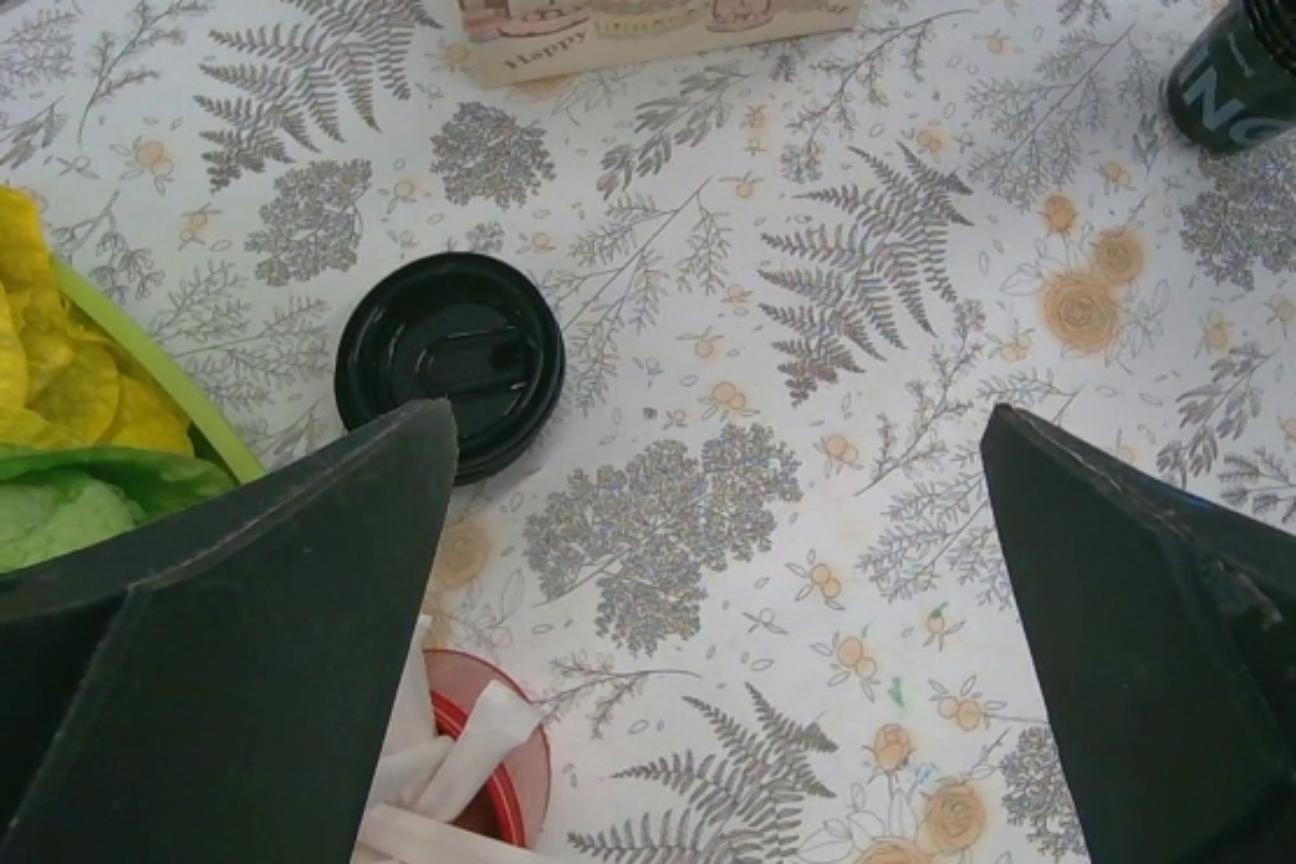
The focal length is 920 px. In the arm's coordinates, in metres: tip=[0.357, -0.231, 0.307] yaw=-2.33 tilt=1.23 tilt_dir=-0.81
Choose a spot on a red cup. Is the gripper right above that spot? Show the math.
Red cup: pixel (509, 813)
Spot straight below the gripper: (631, 568)
Offset right in the image ≈ -0.038 m
Offset up in the image ≈ -0.078 m
Image right, in the arm's axes = (cos(yaw), sin(yaw)) = (cos(-2.33), sin(-2.33)) = (-0.688, -0.725)
Image up, in the arm's axes = (-sin(yaw), cos(yaw)) = (0.725, -0.688)
Move = offset right · image right + offset up · image up = -0.038 · (-0.688, -0.725) + (-0.078) · (0.725, -0.688) = (-0.030, 0.081) m
Goal = tip + move = (0.357, -0.231) + (-0.030, 0.081) = (0.327, -0.150) m
Length of the move = √((-0.030)² + 0.081²) = 0.086 m
Lined up (within 0.02 m)? 0.086 ≥ 0.02, so no
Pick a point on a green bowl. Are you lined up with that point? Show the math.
Green bowl: pixel (215, 436)
Spot straight below the gripper: (631, 568)
Offset right in the image ≈ -0.157 m
Offset up in the image ≈ 0.036 m
Image right, in the arm's axes = (cos(yaw), sin(yaw)) = (cos(-2.33), sin(-2.33)) = (-0.688, -0.725)
Image up, in the arm's axes = (-sin(yaw), cos(yaw)) = (0.725, -0.688)
Move = offset right · image right + offset up · image up = -0.157 · (-0.688, -0.725) + 0.036 · (0.725, -0.688) = (0.134, 0.089) m
Goal = tip + move = (0.357, -0.231) + (0.134, 0.089) = (0.491, -0.142) m
Length of the move = √(0.134² + 0.089²) = 0.161 m
Lined up (within 0.02 m)? 0.161 ≥ 0.02, so no
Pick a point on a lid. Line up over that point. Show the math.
Lid: pixel (458, 329)
Spot straight below the gripper: (631, 568)
Offset right in the image ≈ -0.081 m
Offset up in the image ≈ 0.094 m
Image right, in the arm's axes = (cos(yaw), sin(yaw)) = (cos(-2.33), sin(-2.33)) = (-0.688, -0.725)
Image up, in the arm's axes = (-sin(yaw), cos(yaw)) = (0.725, -0.688)
Move = offset right · image right + offset up · image up = -0.081 · (-0.688, -0.725) + 0.094 · (0.725, -0.688) = (0.124, -0.006) m
Goal = tip + move = (0.357, -0.231) + (0.124, -0.006) = (0.481, -0.237) m
Length of the move = √(0.124² + (-0.006)²) = 0.124 m
Lined up to begin with (within 0.02 m)? 0.124 ≥ 0.02, so no
